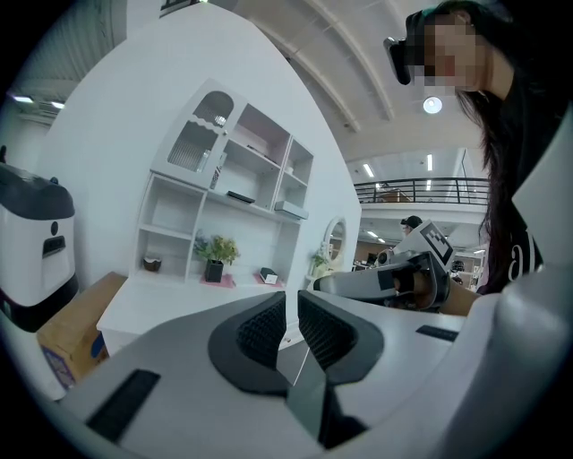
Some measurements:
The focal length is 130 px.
Between the potted plant at x=215, y=255 and the surface at x=394, y=158, the greater distance from the camera belongs to the surface at x=394, y=158.
The shelf at x=260, y=211 and the potted plant at x=215, y=255 sit about 0.43 m from each other.
From the look of it, the shelf at x=260, y=211 is 0.91 m from the camera.
The Euclidean distance from the surface at x=187, y=244 to the surface at x=385, y=219 measures 4.68 m.
From where the picture was taken, the surface at x=265, y=283 is about 0.94 m away.
Between the surface at x=391, y=133 and the surface at x=187, y=244, the object deeper in the scene is the surface at x=391, y=133.
